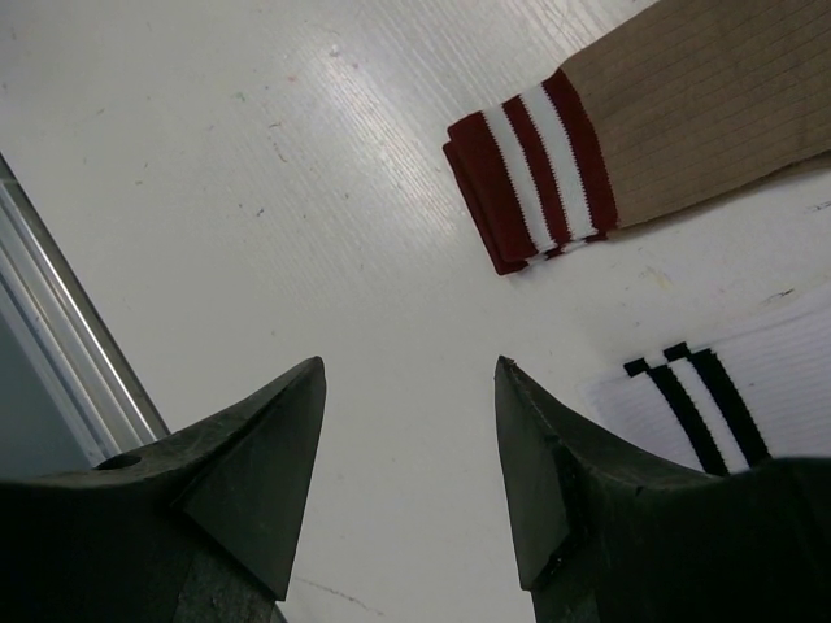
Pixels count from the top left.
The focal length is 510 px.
Prompt: When shrinking the frame from the left edge only, which survives the crop longest, the sock @ <699, 97> or the maroon-and-white striped cuff?
A. the maroon-and-white striped cuff B. the sock
Response: B

Prompt: If a cursor that belongs on the sock @ <699, 97> sat on the maroon-and-white striped cuff instead, which way would it be off, left or right?
A. left B. right
Response: A

